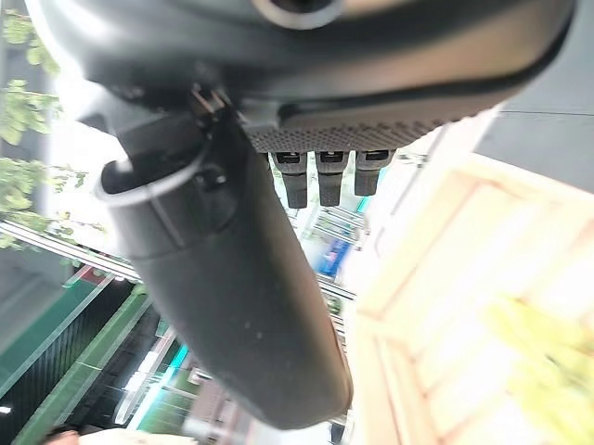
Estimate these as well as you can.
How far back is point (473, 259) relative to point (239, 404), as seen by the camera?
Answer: 35.6 centimetres
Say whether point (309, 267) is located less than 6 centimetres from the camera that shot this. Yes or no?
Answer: No
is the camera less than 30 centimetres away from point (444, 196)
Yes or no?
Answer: No
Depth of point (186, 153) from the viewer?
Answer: 5.4 centimetres
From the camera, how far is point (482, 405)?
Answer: 34.0 centimetres
